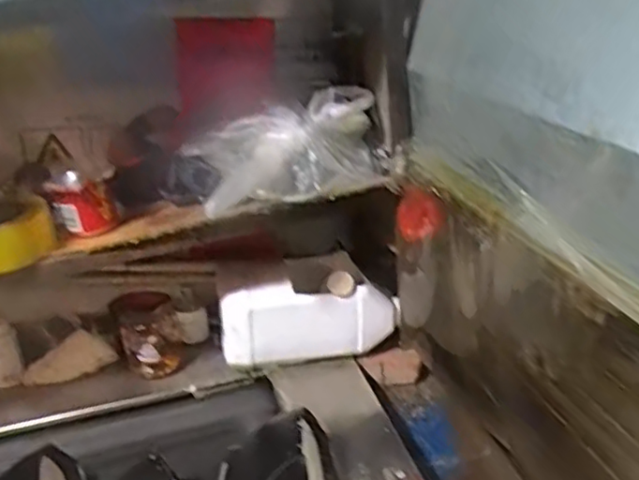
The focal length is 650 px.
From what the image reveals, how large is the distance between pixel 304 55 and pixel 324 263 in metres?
0.355

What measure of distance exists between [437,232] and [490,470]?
0.325 m

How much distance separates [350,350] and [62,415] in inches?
16.78

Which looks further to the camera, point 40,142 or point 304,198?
point 40,142

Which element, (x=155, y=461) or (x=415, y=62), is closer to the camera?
(x=155, y=461)

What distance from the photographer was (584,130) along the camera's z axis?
0.529 m

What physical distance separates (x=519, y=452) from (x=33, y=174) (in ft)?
2.639

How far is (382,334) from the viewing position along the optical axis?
1009mm

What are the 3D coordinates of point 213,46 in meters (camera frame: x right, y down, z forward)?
(-0.170, -0.310, 1.040)

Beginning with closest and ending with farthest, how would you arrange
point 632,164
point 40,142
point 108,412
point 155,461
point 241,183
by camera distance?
1. point 632,164
2. point 155,461
3. point 241,183
4. point 108,412
5. point 40,142

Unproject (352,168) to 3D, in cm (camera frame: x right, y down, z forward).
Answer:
(4.7, -10.1, 91.5)

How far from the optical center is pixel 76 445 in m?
0.923

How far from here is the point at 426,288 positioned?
961 mm

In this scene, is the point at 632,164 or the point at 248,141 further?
the point at 248,141

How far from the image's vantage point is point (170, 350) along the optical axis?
1048 millimetres

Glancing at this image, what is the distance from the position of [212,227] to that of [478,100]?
389mm

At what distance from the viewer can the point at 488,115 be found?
67.4 centimetres

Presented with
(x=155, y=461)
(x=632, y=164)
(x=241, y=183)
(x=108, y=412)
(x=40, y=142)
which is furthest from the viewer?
(x=40, y=142)

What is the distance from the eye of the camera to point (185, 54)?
1.002m

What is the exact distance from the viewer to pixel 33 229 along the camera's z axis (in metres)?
0.803

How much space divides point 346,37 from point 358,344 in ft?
1.537

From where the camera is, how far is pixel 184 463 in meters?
0.851

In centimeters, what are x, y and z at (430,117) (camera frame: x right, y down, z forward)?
(13.9, -15.4, 81.6)
